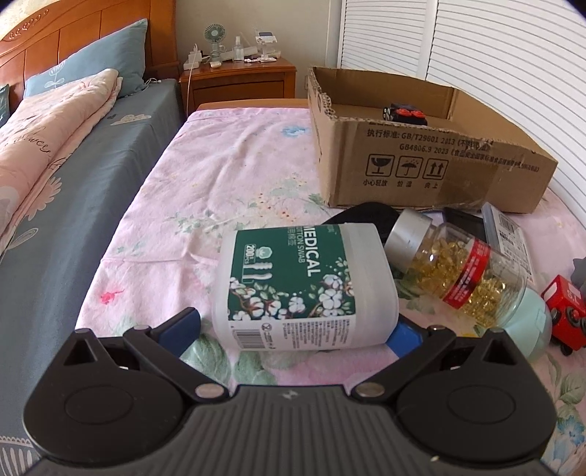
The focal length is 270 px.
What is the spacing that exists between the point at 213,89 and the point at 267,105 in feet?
2.35

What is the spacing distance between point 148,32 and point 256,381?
133.1 cm

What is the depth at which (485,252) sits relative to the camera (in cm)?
12.5

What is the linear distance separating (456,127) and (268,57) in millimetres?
1056

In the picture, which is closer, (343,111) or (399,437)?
(399,437)

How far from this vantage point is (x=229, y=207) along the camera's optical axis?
215 mm

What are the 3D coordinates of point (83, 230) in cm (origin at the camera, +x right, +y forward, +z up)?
(-30.4, 31.9, 2.3)

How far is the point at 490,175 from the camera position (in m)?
0.18

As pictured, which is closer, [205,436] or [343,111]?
[205,436]

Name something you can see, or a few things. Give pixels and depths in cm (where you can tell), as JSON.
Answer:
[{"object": "pink quilt", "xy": [48, 135]}, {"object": "white cotton swab tub", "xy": [303, 289], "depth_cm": 11.3}, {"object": "nightstand", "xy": [238, 76], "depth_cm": 90.2}, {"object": "pink floral bedsheet", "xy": [234, 171], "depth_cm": 25.3}, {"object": "capsule bottle", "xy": [457, 271], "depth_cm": 12.8}]

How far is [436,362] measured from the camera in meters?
0.07

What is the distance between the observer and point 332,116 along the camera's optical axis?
0.534 feet

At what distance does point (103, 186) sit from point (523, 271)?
56.3 cm

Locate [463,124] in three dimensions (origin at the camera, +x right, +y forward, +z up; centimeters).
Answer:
(27.2, 33.3, 19.0)

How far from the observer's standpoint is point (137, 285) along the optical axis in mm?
163

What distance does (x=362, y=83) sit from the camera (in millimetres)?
340

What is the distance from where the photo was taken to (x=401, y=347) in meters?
0.11

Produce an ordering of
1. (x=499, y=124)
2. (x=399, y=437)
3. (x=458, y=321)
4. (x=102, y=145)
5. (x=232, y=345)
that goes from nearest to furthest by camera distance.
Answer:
(x=399, y=437), (x=232, y=345), (x=458, y=321), (x=499, y=124), (x=102, y=145)
